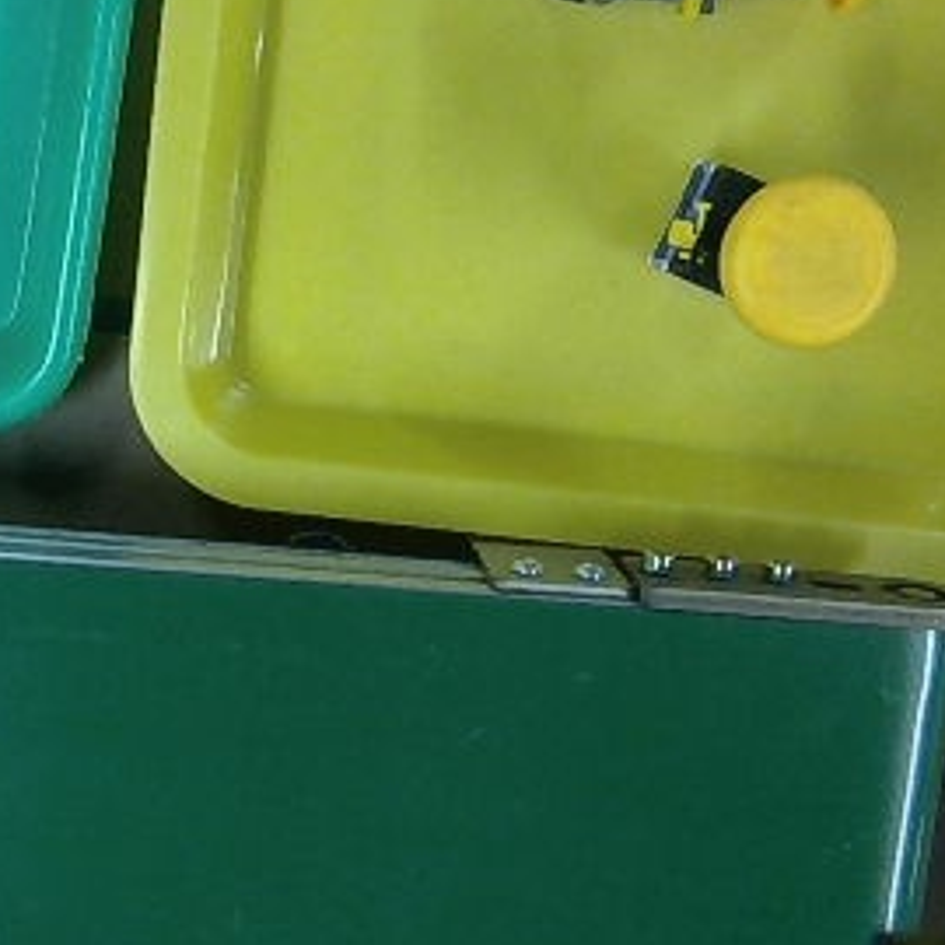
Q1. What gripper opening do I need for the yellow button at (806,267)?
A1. Around 0.037 meters across.

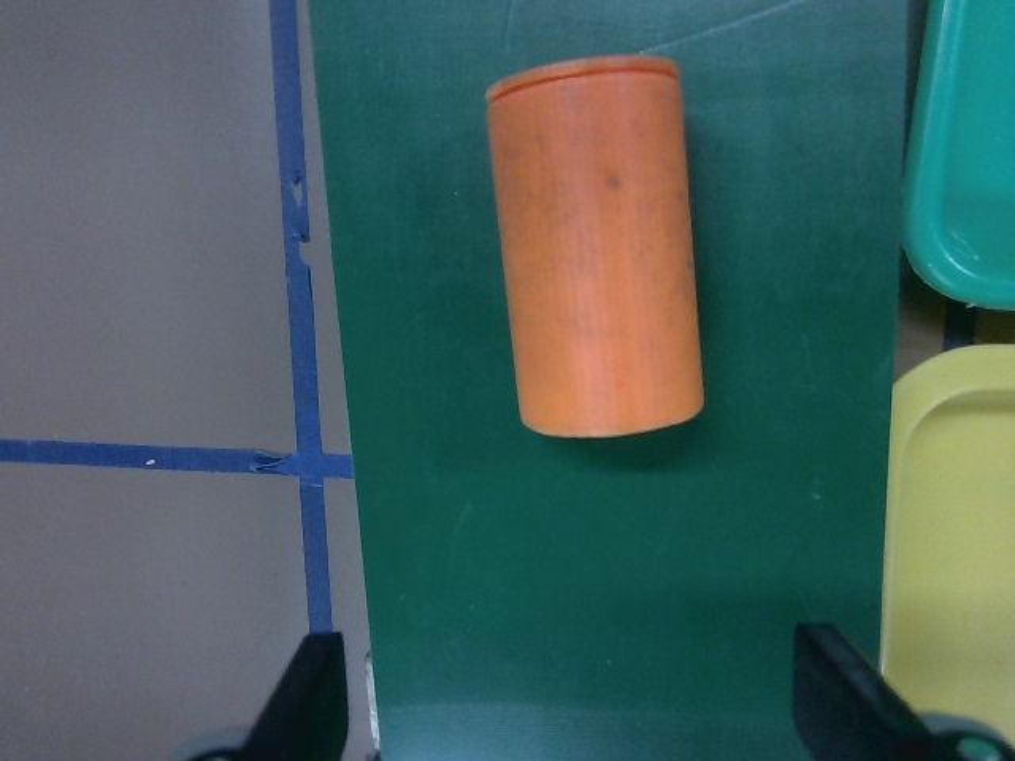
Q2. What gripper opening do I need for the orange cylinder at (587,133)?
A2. Around 0.041 meters across.

